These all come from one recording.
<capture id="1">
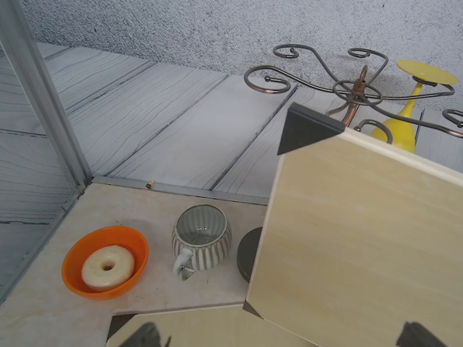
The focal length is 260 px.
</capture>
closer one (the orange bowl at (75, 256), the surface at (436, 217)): the surface at (436, 217)
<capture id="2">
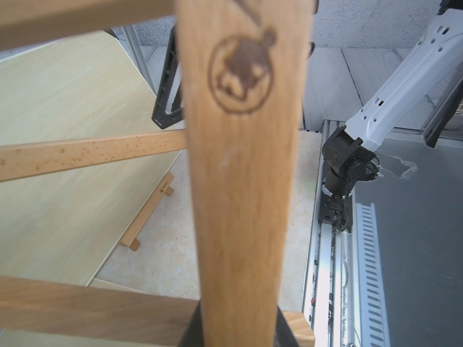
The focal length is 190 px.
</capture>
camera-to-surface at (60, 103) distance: 33.0 centimetres
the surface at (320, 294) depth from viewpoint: 33.6 centimetres
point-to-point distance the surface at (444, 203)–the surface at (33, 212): 80.4 centimetres
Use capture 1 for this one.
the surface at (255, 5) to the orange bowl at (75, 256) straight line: 43.3 centimetres
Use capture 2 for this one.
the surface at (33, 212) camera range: 27.7 centimetres
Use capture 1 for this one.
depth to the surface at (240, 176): 55.8 centimetres
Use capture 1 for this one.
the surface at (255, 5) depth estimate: 38.6 centimetres
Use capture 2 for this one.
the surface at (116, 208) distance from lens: 39.3 centimetres
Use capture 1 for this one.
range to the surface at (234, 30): 41.4 centimetres
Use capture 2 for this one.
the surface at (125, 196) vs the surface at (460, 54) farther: the surface at (125, 196)
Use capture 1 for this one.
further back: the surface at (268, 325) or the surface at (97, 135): the surface at (97, 135)
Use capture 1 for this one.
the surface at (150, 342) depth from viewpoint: 8.9 centimetres
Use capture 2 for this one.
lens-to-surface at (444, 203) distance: 45.0 centimetres
